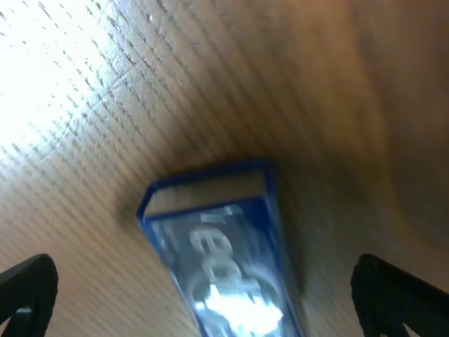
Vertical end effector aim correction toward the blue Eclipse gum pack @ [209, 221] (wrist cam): up
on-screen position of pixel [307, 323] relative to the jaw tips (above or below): below
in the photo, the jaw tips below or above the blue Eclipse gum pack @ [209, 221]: below
